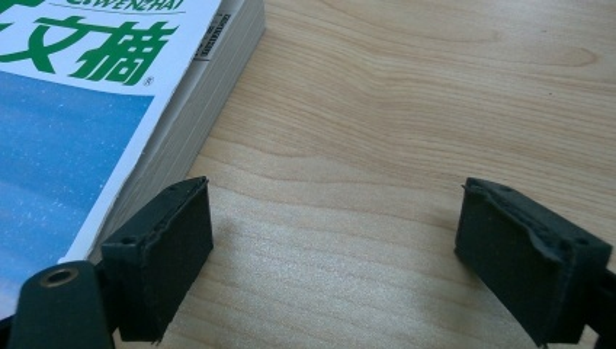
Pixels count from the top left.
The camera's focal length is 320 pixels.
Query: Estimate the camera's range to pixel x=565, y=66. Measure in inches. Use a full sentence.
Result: Seen from the camera, pixel x=565, y=66 lies at a depth of 5.5 inches.
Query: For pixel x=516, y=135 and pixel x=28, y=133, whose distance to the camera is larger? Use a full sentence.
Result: Of pixel x=516, y=135 and pixel x=28, y=133, the more distant from the viewpoint is pixel x=516, y=135.
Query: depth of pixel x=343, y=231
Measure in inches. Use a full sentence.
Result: From where the picture was taken, pixel x=343, y=231 is about 4.1 inches away.
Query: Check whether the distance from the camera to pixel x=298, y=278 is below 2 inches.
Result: Nope.
